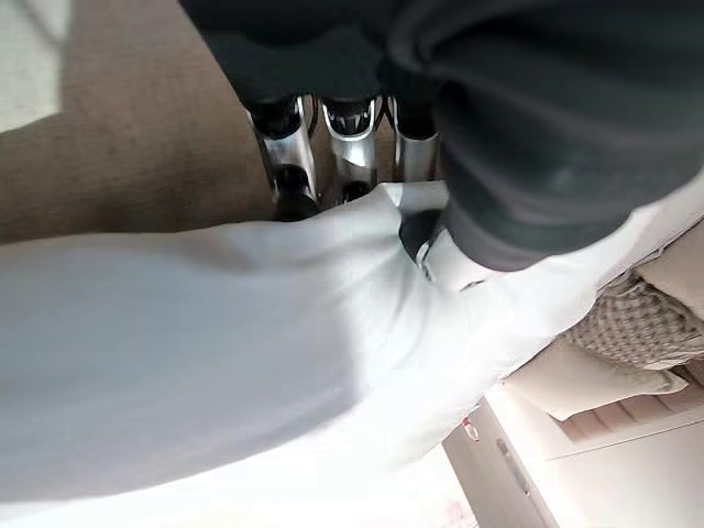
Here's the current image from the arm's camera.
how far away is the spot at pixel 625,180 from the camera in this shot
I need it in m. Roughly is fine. Around 0.11 meters.
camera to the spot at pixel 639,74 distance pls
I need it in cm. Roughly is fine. Around 9 centimeters.
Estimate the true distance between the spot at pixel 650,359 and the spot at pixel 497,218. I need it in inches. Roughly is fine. Around 39 inches.
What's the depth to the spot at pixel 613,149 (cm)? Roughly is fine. Around 7 centimeters.
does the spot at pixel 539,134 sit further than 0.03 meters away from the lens Yes.
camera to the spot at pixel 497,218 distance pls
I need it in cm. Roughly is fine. Around 11 centimeters.
